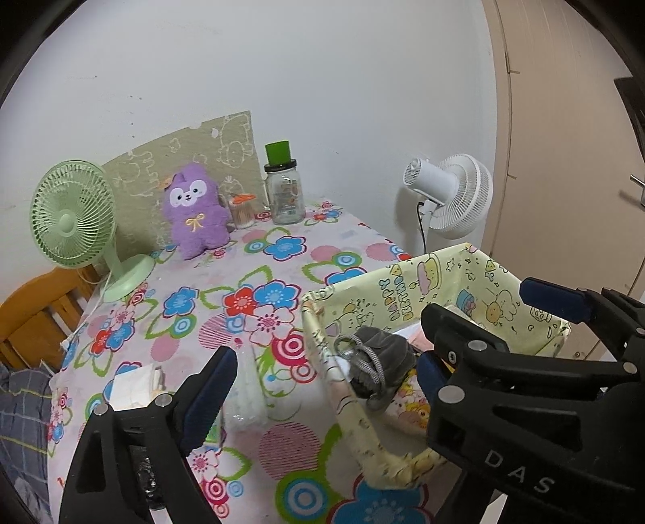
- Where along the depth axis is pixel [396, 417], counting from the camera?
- approx. 17.0 centimetres
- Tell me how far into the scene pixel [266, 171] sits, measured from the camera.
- approx. 48.5 centimetres
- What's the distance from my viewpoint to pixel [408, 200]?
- approx. 84.9 centimetres
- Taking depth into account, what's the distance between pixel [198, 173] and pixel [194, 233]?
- approx. 15.6 centimetres
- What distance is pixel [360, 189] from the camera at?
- approx. 74.6 centimetres
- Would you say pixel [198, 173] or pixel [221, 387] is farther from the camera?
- pixel [198, 173]
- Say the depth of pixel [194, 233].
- approx. 47.0 centimetres
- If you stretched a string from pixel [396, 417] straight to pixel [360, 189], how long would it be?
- approx. 70.5 centimetres
